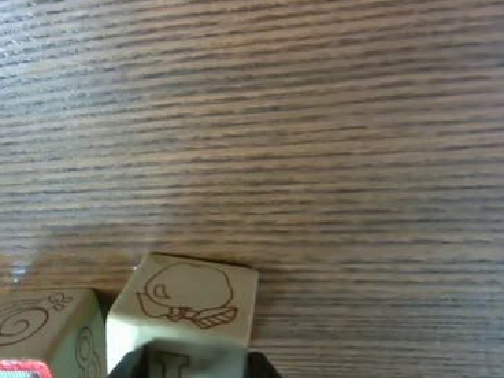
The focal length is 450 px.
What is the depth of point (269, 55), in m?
0.097
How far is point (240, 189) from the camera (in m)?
0.110
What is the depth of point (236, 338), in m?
0.091
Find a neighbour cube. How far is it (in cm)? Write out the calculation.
Position in the image: (182, 308)
Edge pixels: (108, 335), (245, 354)
Apparent size = √((245 − 108)² + (354 − 335)²) = 138 px
Real size ≈ 3.0 cm
Distance = focal length × real size / apparent size = 450 × 3.0 / 138 = 9.8 cm
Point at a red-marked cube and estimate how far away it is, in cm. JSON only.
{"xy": [25, 370], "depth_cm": 10.3}
